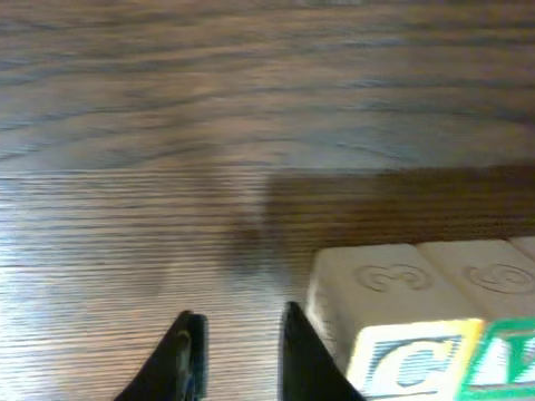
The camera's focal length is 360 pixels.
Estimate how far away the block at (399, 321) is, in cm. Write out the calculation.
Actual size ≈ 3.9 cm
Edges: (317, 321), (480, 321)
Size in the image = 480 - 317 = 163 px
Distance from the camera = focal length × actual size / size in the image = 360 × 3.9 / 163 = 8.6 cm
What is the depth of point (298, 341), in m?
0.076
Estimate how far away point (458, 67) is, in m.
0.086
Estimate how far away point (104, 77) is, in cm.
7.8
